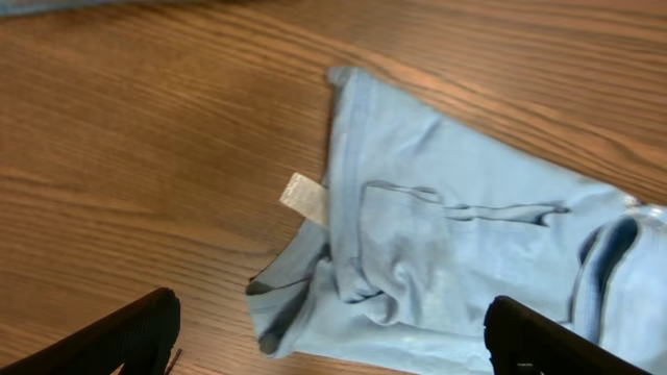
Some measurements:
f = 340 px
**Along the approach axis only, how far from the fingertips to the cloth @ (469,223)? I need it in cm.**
15.5 centimetres.

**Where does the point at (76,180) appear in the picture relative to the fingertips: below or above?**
Above.

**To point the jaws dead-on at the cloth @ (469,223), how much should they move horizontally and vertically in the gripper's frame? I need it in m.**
Right 0.106 metres and down 0.069 metres.

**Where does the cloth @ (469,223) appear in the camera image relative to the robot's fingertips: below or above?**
Above.

